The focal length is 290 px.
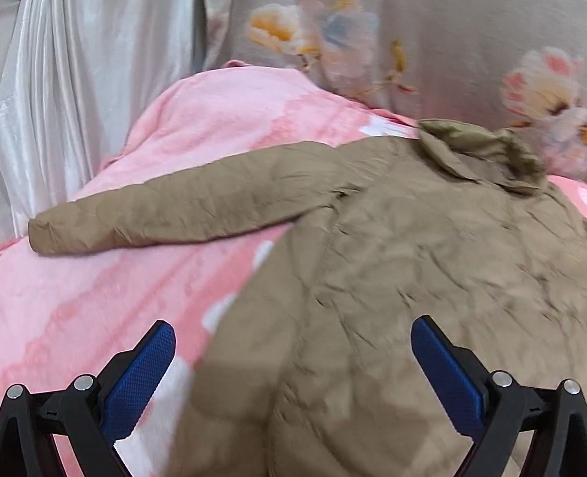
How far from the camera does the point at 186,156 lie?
416 millimetres

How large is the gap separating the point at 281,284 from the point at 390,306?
89 mm

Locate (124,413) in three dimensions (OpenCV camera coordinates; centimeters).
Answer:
(-4.9, 5.2, 6.3)

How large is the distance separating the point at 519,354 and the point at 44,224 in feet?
1.519

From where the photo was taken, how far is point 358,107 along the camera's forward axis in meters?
0.596

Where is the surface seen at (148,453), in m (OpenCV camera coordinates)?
(-0.096, 0.144, 0.134)

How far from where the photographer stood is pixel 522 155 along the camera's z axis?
0.377 metres

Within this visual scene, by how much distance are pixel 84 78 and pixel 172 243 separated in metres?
0.348

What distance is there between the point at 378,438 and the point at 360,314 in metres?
0.095

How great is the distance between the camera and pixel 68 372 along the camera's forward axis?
148mm

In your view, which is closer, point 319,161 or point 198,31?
point 319,161

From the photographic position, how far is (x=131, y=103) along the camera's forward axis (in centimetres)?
44.4

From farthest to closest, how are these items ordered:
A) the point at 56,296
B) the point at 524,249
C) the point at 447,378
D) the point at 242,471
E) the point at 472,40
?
the point at 472,40
the point at 524,249
the point at 56,296
the point at 242,471
the point at 447,378

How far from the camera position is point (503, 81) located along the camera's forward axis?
1.290 feet

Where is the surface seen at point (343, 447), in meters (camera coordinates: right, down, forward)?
(0.028, 0.118, 0.130)

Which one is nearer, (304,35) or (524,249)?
(524,249)

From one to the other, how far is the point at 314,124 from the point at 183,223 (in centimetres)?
31.1

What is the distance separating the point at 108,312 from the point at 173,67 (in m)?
0.541

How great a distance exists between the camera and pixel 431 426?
131 millimetres

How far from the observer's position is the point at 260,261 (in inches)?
10.16

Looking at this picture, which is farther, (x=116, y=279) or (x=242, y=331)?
(x=116, y=279)

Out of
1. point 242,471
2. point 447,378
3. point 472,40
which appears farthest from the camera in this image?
point 472,40

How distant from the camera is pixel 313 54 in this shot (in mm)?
574
